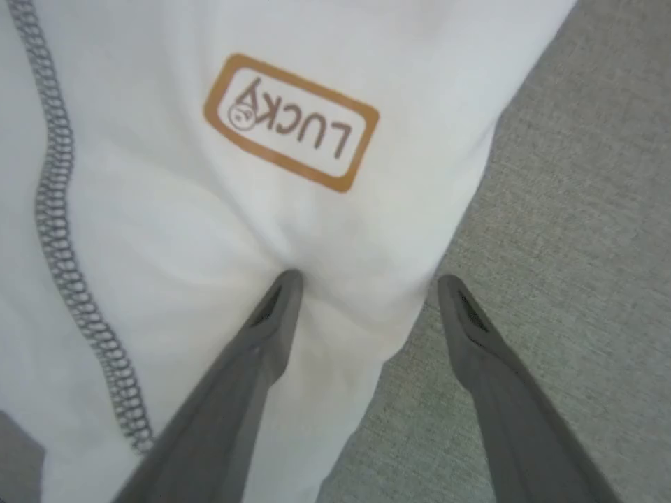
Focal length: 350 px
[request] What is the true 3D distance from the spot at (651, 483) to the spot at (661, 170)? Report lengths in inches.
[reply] 3.9
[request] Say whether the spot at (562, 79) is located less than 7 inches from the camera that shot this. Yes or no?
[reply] yes
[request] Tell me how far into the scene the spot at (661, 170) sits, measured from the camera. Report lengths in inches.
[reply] 4.0
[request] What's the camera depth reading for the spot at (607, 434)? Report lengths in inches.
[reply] 4.0
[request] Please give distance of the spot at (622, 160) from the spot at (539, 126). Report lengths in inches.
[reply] 1.1
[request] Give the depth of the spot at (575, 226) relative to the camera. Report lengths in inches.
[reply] 4.1
